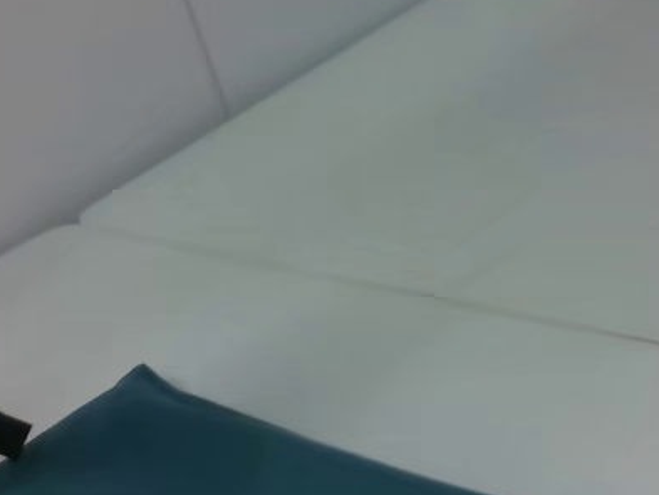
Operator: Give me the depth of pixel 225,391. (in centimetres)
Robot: 55.5 centimetres
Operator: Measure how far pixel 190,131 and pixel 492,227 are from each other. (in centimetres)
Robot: 47.6 centimetres
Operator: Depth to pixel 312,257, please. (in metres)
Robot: 0.678 metres
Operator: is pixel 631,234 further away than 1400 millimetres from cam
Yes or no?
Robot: no
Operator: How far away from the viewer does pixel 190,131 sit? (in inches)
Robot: 40.6 inches
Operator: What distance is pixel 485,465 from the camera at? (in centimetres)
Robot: 42.9 centimetres
